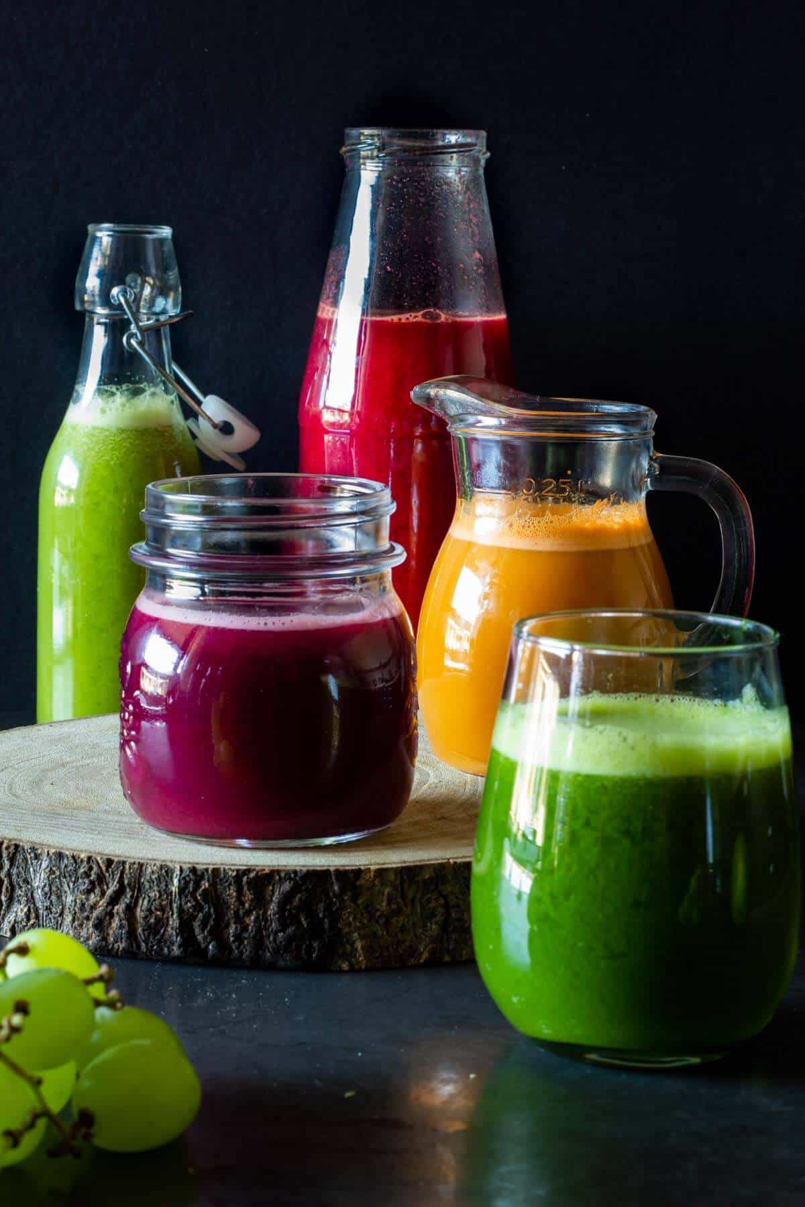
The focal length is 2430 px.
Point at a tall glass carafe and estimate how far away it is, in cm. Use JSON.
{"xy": [404, 325], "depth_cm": 80.0}
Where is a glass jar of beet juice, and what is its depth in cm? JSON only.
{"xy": [268, 662], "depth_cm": 66.7}
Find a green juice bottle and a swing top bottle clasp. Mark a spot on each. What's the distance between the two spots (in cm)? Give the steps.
Green juice bottle: at (105, 473), depth ≈ 83.6 cm
Swing top bottle clasp: at (208, 408), depth ≈ 85.0 cm
Offset in the image plane ≈ 4.2 cm
Depth offset = 85.0 - 83.6 = 1.4 cm
Distance = √(offset in the image plane² + depth offset²) = √(4.2² + 1.4²) = 4.4 cm
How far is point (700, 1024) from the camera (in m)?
0.591
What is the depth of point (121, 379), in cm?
84.6
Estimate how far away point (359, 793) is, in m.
0.680
